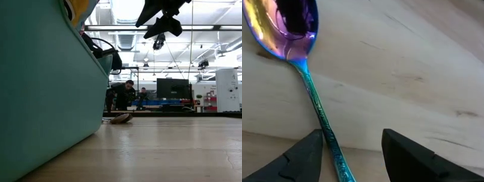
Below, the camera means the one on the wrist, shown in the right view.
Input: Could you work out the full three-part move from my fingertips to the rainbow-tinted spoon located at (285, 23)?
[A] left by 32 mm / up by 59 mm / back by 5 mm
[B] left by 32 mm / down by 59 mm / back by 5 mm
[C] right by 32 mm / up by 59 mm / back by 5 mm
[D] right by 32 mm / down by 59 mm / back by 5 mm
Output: [A]
